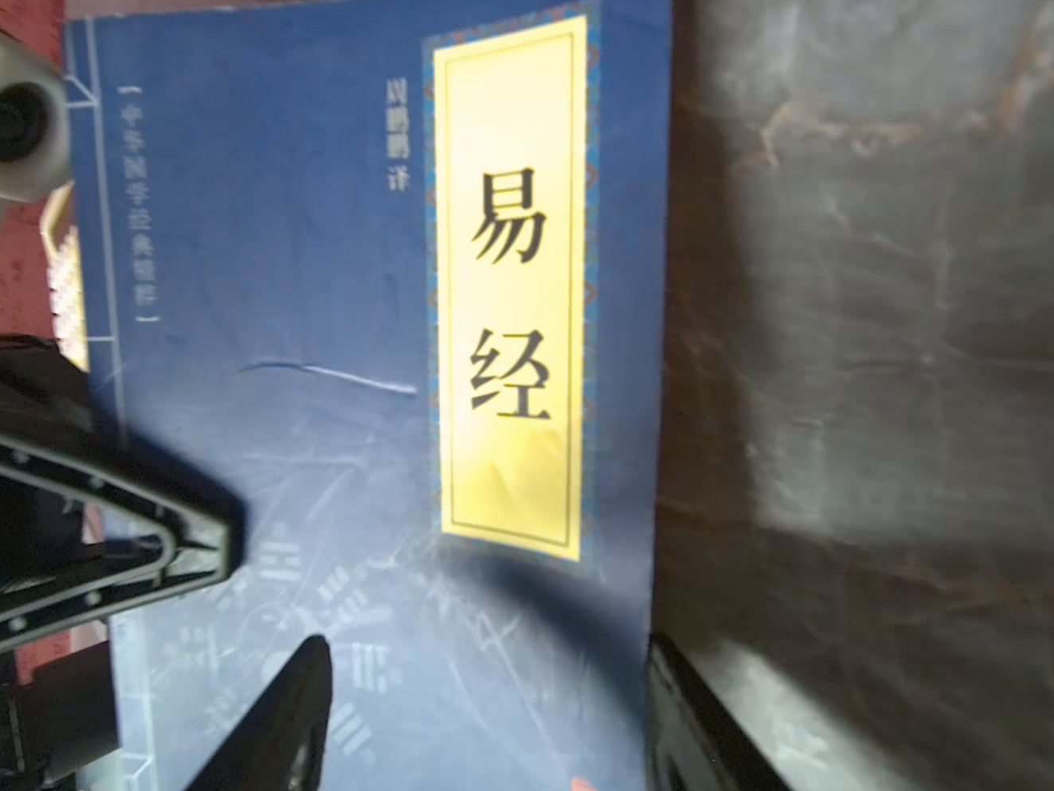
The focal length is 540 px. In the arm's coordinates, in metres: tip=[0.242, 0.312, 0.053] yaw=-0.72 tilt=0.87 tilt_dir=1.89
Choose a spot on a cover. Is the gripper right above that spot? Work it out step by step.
Cover: pixel (339, 271)
Going straight down, the gripper lands at: (525, 645)
Error right in the image ≈ -0.037 m
Error up in the image ≈ 0.068 m
Image right, in the arm's axes = (cos(yaw), sin(yaw)) = (cos(-0.72), sin(-0.72)) = (0.752, -0.659)
Image up, in the arm's axes = (-sin(yaw), cos(yaw)) = (0.659, 0.752)
Move = error right · image right + error up · image up = -0.037 · (0.752, -0.659) + 0.068 · (0.659, 0.752) = (0.017, 0.076) m
Goal = tip + move = (0.242, 0.312) + (0.017, 0.076) = (0.259, 0.388) m
Length of the move = √(0.017² + 0.076²) = 0.078 m
Lined up (within 0.02 m)? 0.078 ≥ 0.02, so no
